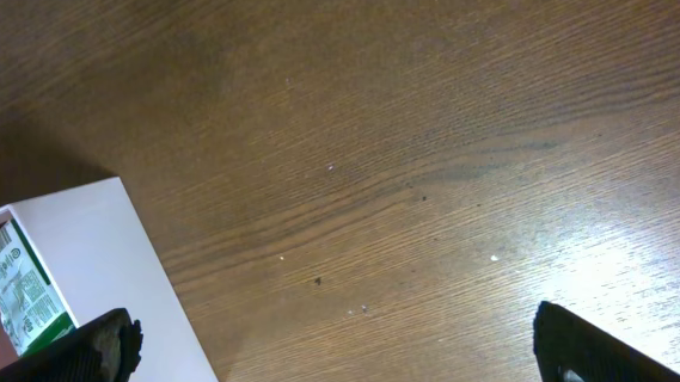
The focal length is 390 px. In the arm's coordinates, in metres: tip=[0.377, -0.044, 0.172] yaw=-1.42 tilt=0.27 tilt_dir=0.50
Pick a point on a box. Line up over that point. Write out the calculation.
Box: pixel (86, 236)
Going straight down, the gripper lands at: (346, 193)
Offset right in the picture ≈ -0.154 m
Offset up in the picture ≈ -0.020 m
Picture right, in the arm's axes = (cos(yaw), sin(yaw)) = (cos(-1.42), sin(-1.42)) = (0.150, -0.989)
Picture up, in the arm's axes = (-sin(yaw), cos(yaw)) = (0.989, 0.150)
Move = offset right * picture right + offset up * picture up = -0.154 * (0.150, -0.989) + (-0.020) * (0.989, 0.150) = (-0.043, 0.149) m
Target = tip + move = (0.377, -0.044) + (-0.043, 0.149) = (0.334, 0.105) m
Distance to move = sqrt((-0.043)^2 + 0.149^2) = 0.155 m
Lined up already (within 0.02 m)? 0.155 >= 0.02, so no
